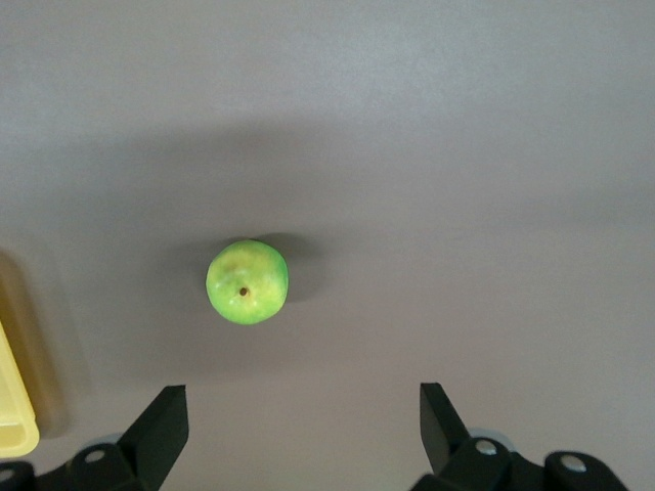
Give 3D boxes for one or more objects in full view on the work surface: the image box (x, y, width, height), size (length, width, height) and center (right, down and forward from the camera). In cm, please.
- green apple: [206, 239, 83, 85]; [7.3, 7.3, 6.9]; [-7.5, 2.8, 39.8] cm

